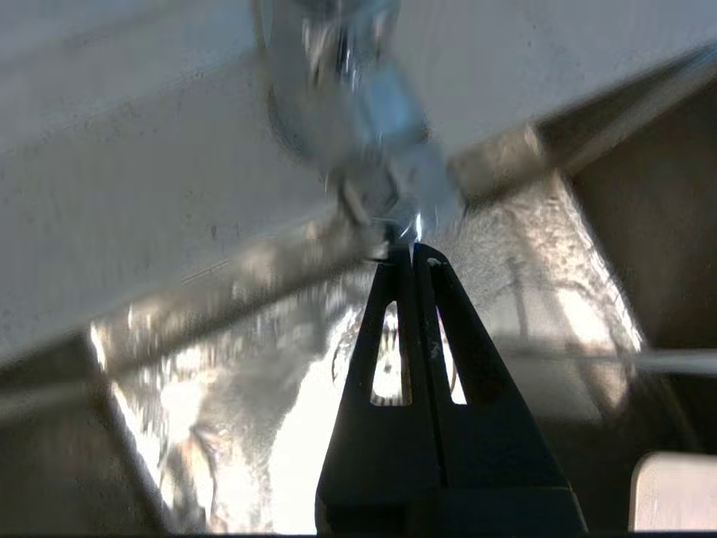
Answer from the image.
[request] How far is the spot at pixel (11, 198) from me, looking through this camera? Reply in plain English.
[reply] The distance between the lens and the spot at pixel (11, 198) is 23.4 cm.
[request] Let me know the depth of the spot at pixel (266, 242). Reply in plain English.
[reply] From where the picture was taken, the spot at pixel (266, 242) is about 24.5 cm away.
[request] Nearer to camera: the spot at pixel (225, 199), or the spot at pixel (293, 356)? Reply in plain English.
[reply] Between the spot at pixel (225, 199) and the spot at pixel (293, 356), the one closer to the camera is the spot at pixel (225, 199).
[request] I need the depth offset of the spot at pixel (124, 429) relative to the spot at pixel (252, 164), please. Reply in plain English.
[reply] The spot at pixel (124, 429) is farther from the camera than the spot at pixel (252, 164) by 18.6 cm.
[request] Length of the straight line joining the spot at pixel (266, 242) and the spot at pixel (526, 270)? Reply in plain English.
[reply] A string stretched from the spot at pixel (266, 242) to the spot at pixel (526, 270) would measure 30.9 cm.
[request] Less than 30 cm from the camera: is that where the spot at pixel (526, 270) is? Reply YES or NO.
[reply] NO
